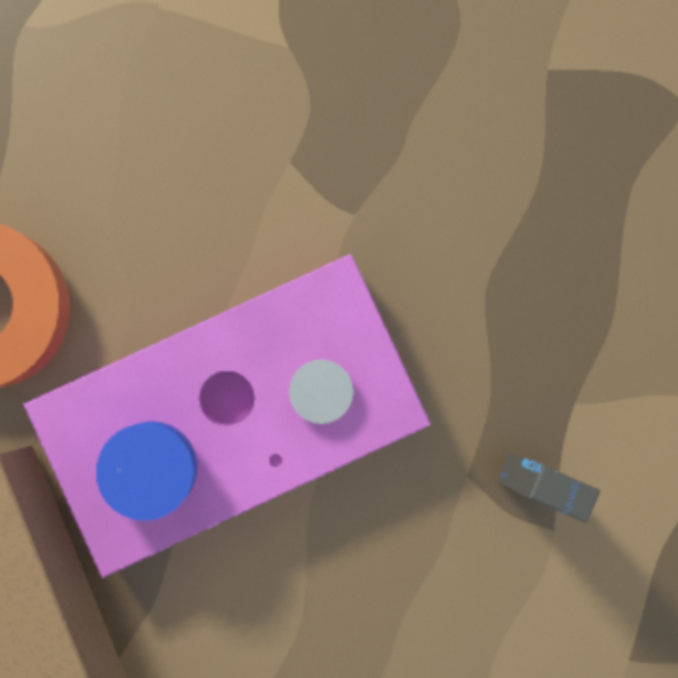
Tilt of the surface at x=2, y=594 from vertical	90 deg
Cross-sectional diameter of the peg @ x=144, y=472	0.04 m
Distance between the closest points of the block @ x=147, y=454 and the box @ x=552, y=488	0.04 m
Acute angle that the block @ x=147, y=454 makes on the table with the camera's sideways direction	25 deg
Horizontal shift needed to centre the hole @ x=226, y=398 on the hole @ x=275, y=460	0.03 m
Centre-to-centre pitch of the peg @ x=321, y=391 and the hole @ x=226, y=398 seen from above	0.04 m
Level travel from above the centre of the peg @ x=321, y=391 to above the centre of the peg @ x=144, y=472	0.07 m
